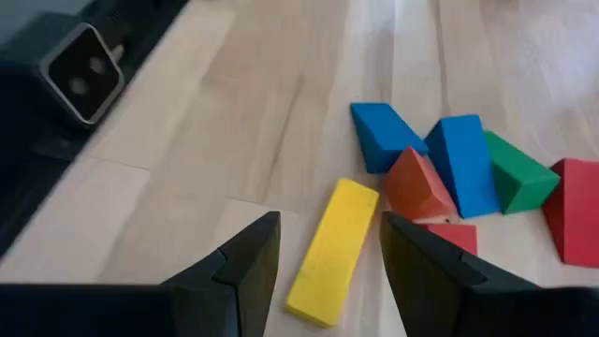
Question: Tell the distance of the fingers tips to the green block seen at [527, 182].
A) 7.2 centimeters B) 10.1 centimeters C) 5.1 centimeters D) 14.1 centimeters
Answer: D)

Question: how far away is the red block seen at [571, 207] from the camera in this shot
A) 18.4 centimeters B) 40.2 centimeters C) 59.4 centimeters D) 27.2 centimeters
Answer: A)

Question: Relative to the hand, does the red block seen at [571, 207] fall on the left or right?
A) right B) left
Answer: A)

Question: The blue block seen at [386, 135] on the left side of the tool?
A) Yes B) No
Answer: B)

Question: how far do I still have to push forward to be even with the blue block seen at [386, 135]
A) 38.4 centimeters B) 4.2 centimeters C) 8.8 centimeters D) 18.4 centimeters
Answer: C)

